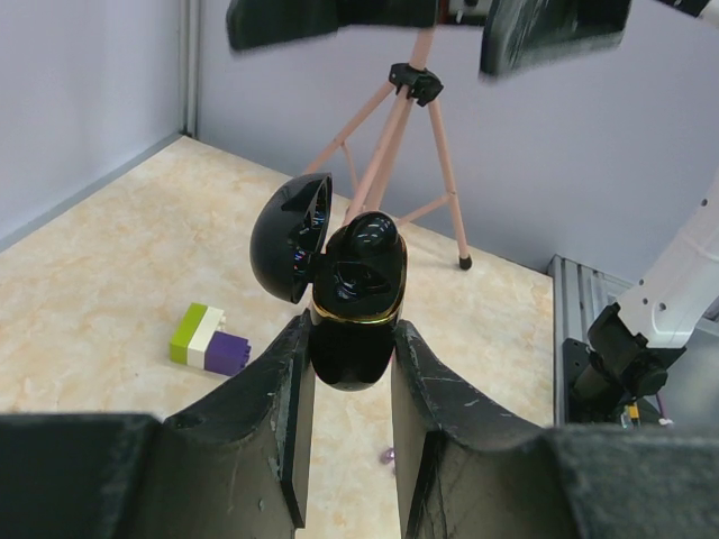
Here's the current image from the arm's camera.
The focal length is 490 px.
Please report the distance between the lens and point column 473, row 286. 0.759 m
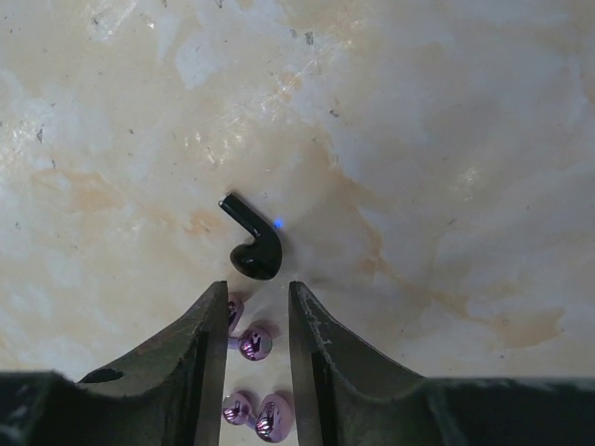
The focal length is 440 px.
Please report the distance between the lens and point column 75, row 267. 0.179 m
